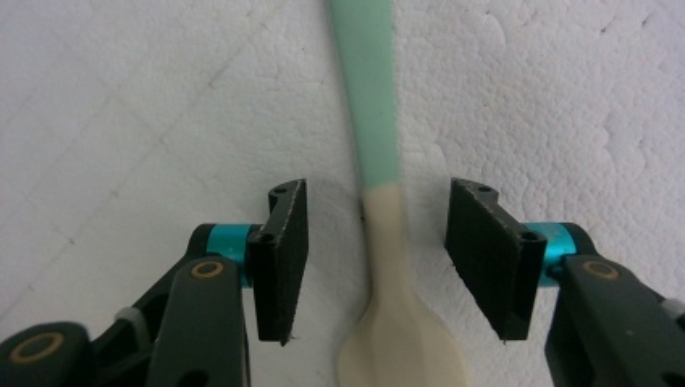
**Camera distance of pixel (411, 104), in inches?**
around 4.1 inches

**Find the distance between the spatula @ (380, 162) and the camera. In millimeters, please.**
around 104 millimeters

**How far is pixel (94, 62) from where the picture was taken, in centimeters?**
around 10.9 centimeters

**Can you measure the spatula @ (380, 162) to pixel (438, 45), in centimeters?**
around 3.7 centimeters

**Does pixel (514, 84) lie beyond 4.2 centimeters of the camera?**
yep

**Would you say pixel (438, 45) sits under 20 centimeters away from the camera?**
yep

